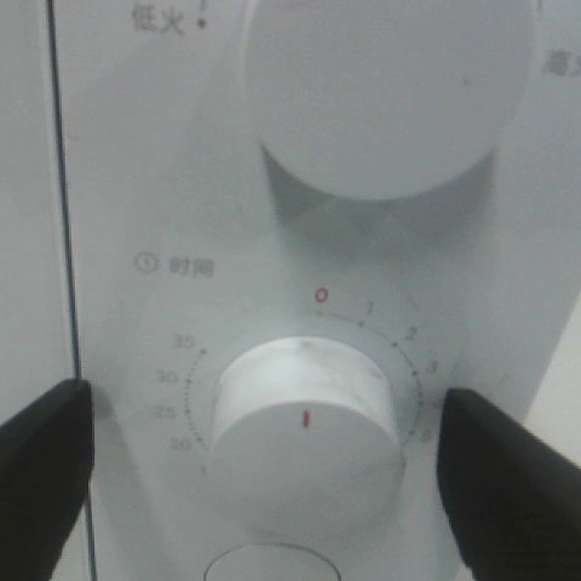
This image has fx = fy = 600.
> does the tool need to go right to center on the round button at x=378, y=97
Yes
